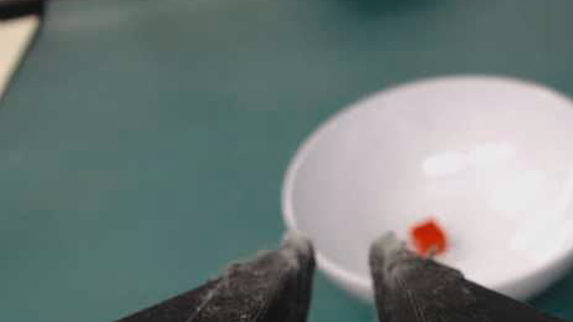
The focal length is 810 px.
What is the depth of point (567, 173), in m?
0.414
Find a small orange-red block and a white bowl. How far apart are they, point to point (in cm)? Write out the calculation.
Small orange-red block: at (429, 240), depth ≈ 41.8 cm
White bowl: at (501, 159), depth ≈ 44.7 cm
Difference across the image ≈ 6.1 cm
Depth difference = 44.7 - 41.8 = 2.9 cm
Distance = √(difference across the image² + depth difference²) = √(6.1² + 2.9²) = 6.8 cm
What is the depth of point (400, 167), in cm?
45.5
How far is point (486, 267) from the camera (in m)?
0.412
